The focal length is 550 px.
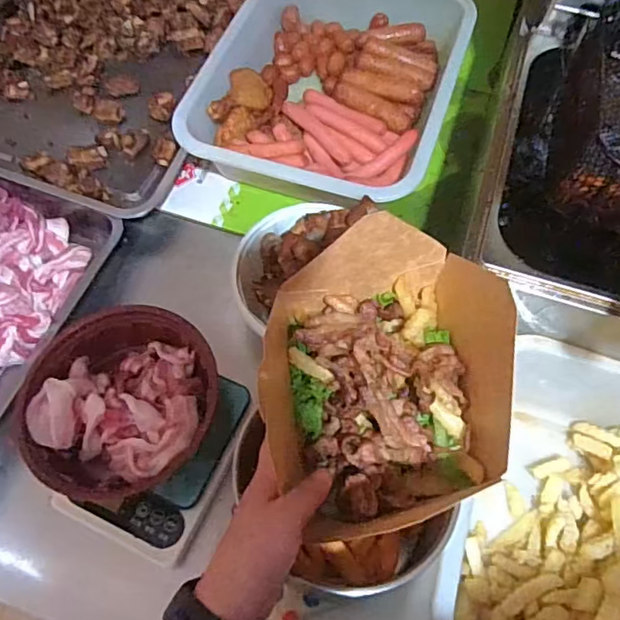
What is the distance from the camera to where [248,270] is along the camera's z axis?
56.5 cm

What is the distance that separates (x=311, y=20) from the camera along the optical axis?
2.666ft

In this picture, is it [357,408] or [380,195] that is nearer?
[357,408]

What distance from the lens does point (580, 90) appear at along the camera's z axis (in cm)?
59.5

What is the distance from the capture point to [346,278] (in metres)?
0.439

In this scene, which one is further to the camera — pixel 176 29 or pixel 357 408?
pixel 176 29

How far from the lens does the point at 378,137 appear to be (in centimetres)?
66.4

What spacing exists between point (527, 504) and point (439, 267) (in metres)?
0.258

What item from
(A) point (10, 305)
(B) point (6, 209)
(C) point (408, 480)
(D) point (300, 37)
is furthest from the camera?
(D) point (300, 37)

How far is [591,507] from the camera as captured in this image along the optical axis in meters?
0.518

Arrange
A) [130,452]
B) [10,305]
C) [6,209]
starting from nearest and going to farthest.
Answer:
1. [130,452]
2. [10,305]
3. [6,209]

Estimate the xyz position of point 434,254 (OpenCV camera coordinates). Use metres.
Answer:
(0.102, -0.046, 0.448)

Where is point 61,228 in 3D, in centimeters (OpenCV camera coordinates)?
(-28.2, -9.3, 62.4)

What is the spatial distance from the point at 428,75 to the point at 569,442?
47.3 centimetres

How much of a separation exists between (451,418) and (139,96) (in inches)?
23.28

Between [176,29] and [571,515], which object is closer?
[571,515]

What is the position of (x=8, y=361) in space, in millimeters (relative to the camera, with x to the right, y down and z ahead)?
(-303, 51, 561)

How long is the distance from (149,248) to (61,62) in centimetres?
31.1

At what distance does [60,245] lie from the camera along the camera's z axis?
2.024 feet

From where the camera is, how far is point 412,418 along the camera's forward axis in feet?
1.388

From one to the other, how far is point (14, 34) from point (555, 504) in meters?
0.884

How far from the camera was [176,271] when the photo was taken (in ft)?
2.431

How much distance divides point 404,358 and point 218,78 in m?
0.443
